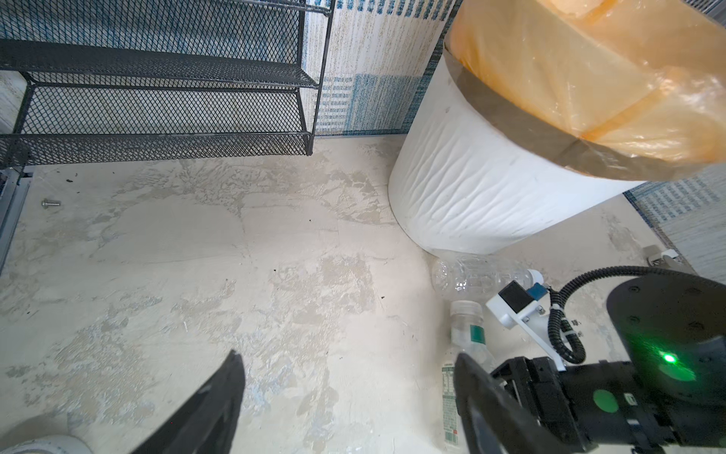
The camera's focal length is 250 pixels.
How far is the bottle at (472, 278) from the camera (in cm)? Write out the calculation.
Actual span ~ 14.6 cm
Opposite edges: (431, 275), (534, 283)
Apparent span = sqrt((534 - 431)**2 + (283 - 275)**2) = 103 px
Depth = focal length * actual span / apparent span = 250 * 14.6 / 103 = 35.4 cm
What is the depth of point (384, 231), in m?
0.416
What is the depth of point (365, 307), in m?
0.352
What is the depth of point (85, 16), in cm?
28.3
